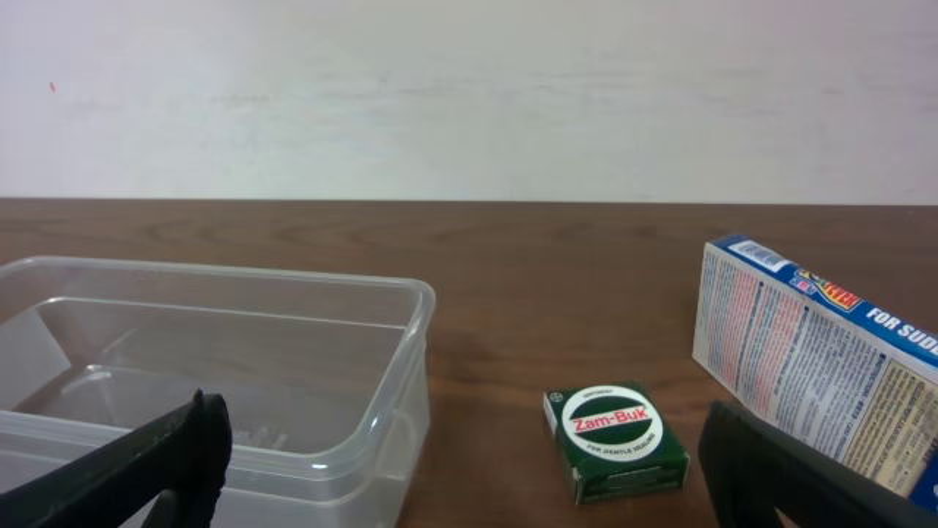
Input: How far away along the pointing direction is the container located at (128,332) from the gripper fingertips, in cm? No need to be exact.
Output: around 22 cm
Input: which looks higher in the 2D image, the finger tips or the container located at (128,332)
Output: the container located at (128,332)
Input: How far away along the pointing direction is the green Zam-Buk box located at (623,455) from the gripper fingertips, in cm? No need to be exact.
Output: around 12 cm
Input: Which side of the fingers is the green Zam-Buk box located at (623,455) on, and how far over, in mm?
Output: right: 85 mm
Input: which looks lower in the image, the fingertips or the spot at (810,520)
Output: the spot at (810,520)
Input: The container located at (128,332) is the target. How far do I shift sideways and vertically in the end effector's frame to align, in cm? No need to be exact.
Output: left: 25 cm and down: 12 cm
